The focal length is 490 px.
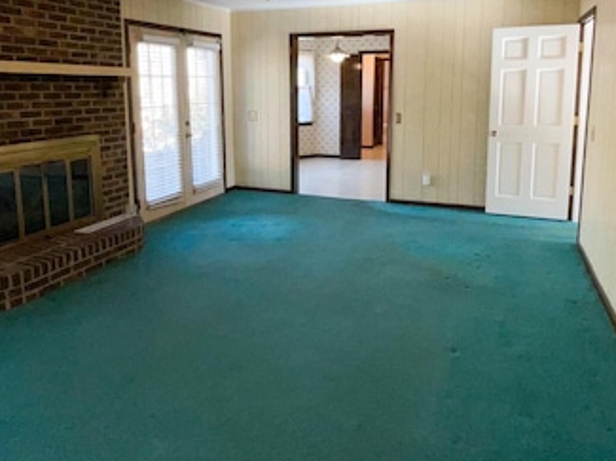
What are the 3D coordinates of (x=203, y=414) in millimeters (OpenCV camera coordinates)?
(-448, 758, 2233)

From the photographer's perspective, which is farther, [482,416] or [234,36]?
[234,36]

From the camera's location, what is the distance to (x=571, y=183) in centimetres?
490

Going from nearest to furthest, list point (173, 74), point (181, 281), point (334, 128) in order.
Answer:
point (181, 281)
point (173, 74)
point (334, 128)

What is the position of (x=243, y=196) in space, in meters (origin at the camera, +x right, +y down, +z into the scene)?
(-0.81, -0.47, 6.12)

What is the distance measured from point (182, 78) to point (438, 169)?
119 inches

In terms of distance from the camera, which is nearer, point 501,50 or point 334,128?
point 501,50

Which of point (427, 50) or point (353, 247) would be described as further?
point (427, 50)

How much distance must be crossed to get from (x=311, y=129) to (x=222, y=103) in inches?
138

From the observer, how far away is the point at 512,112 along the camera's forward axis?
484 centimetres

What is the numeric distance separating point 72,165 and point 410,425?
324 cm

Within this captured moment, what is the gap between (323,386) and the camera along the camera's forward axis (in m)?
2.42

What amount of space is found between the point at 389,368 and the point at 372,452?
57cm

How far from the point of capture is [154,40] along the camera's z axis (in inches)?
185

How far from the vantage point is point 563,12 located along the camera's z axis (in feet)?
15.2

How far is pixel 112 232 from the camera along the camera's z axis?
13.0ft

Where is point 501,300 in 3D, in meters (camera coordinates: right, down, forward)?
(1.24, 0.42, 3.27)

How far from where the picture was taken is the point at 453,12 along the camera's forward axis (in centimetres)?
497

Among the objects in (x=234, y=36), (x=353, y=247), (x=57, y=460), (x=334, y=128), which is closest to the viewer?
(x=57, y=460)

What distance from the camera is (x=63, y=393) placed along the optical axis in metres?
2.37

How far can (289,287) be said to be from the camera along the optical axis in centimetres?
348

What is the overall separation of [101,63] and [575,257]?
14.0 feet

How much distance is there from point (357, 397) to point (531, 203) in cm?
356
